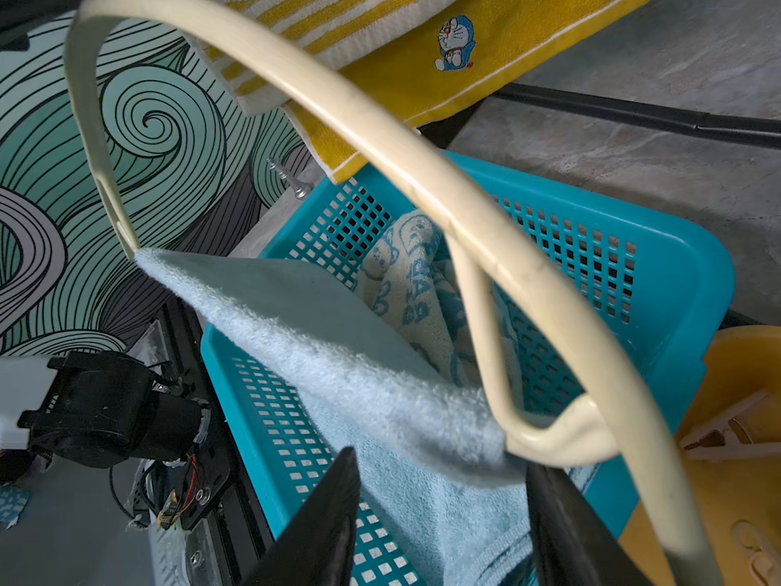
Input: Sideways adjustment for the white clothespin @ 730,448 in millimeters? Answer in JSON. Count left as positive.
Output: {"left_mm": -168}
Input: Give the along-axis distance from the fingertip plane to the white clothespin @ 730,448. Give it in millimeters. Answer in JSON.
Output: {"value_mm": 80}
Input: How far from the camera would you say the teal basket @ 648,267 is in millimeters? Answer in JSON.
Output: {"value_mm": 212}
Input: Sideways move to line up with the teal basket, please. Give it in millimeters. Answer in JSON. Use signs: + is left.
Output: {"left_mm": -124}
